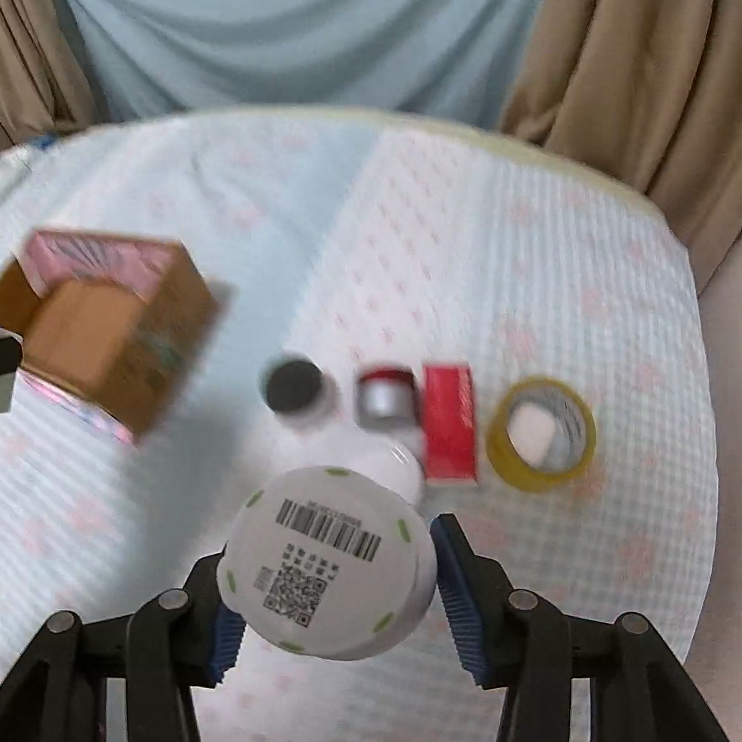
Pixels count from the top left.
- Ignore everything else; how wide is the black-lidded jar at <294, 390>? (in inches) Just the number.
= 2.5
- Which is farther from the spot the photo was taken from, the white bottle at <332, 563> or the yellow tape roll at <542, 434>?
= yellow tape roll
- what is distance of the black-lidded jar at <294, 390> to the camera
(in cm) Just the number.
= 32.2
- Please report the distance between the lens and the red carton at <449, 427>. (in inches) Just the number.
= 11.8
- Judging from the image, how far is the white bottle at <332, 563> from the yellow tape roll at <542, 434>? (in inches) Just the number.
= 11.6
